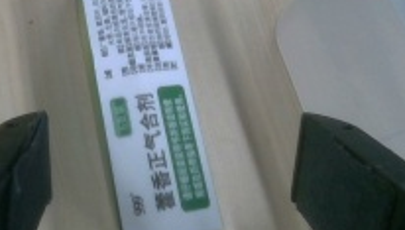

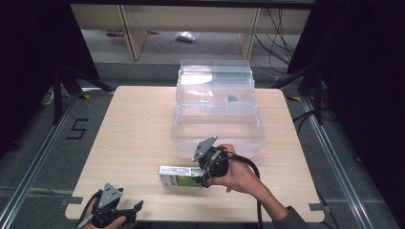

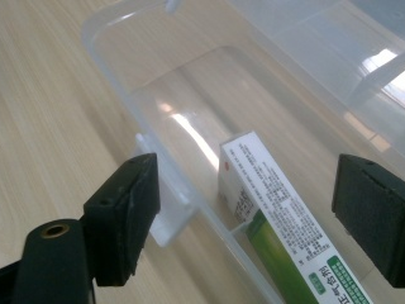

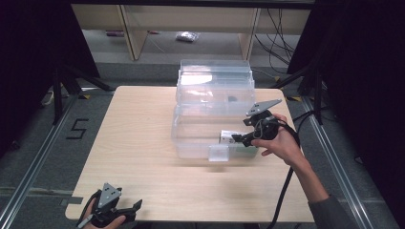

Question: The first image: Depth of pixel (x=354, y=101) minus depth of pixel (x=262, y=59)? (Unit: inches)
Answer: Estimated -1.7 in.

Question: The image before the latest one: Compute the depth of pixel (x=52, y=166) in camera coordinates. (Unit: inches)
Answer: 11.6 in, roughly.

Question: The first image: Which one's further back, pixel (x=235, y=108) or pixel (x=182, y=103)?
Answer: Pixel (x=235, y=108) is farther.

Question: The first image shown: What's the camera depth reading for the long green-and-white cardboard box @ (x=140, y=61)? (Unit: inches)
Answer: It's about 4.8 in away.

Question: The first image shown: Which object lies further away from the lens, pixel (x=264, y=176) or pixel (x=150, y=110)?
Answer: It's pixel (x=264, y=176).

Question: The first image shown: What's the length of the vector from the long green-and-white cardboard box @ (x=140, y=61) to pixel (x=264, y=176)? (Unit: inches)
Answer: Best guess: 4.8 in.

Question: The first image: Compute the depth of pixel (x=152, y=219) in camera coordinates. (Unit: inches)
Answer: Pixel (x=152, y=219) sits about 4.4 in away.

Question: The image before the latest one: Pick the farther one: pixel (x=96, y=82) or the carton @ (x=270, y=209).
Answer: Pixel (x=96, y=82) is deeper.

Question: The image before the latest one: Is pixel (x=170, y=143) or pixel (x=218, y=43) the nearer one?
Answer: Pixel (x=170, y=143).

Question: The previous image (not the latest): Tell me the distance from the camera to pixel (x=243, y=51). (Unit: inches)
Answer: Somewhere near 14.7 in.

